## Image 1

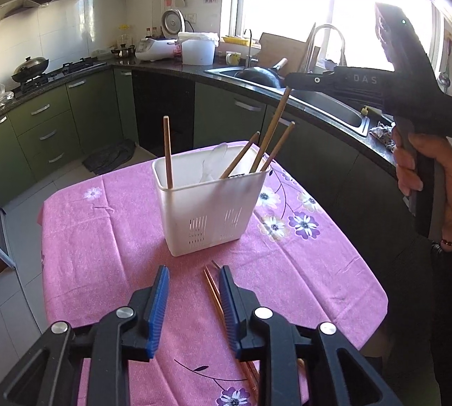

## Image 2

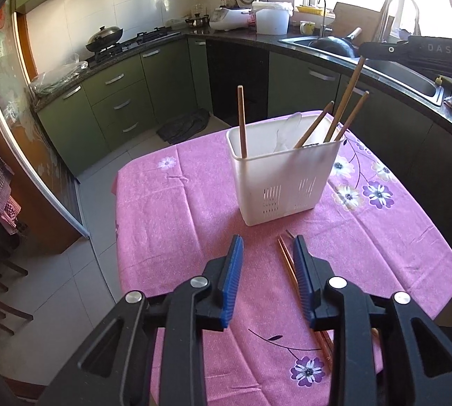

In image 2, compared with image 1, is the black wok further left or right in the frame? right
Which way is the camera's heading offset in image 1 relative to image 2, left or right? right
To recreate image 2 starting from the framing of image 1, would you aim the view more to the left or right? left
